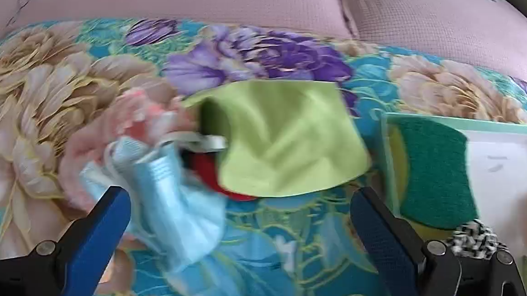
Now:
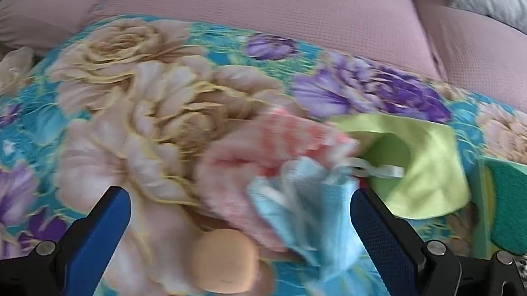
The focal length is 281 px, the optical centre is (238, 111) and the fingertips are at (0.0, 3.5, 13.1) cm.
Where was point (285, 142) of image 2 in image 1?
[111, 123]
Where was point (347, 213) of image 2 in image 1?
[166, 195]
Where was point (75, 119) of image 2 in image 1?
out of view
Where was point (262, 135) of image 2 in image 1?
[101, 120]
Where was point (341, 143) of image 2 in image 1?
[155, 117]
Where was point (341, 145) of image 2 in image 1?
[156, 119]
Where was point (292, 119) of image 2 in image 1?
[128, 99]
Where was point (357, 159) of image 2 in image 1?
[185, 133]
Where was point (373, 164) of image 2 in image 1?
[203, 136]
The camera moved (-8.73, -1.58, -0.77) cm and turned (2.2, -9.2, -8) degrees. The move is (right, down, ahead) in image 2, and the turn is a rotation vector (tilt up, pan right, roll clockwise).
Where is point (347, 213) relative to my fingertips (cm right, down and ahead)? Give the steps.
In image 1: (166, 195)
Lens distortion: too large to triangulate
Depth by eye ~ 15.3 cm
Right of the camera ~ 6.6 cm
Down from the camera ~ 6.2 cm
Offset = (right, down, depth) - fingertips = (6.6, 6.2, 15.3) - (0.0, 3.5, 13.1) = (6.6, 2.7, 2.2) cm
Between the fingers? no
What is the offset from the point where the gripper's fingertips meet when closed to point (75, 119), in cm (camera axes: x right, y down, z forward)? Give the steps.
In image 1: out of view, so can't triangulate
Depth by eye ~ 28.1 cm
Right of the camera ~ -18.5 cm
Down from the camera ~ 0.9 cm
Offset = (right, down, depth) - fingertips = (-18.5, 0.9, 28.1) - (0.0, 3.5, 13.1) = (-18.5, -2.6, 15.0) cm
Between the fingers? no
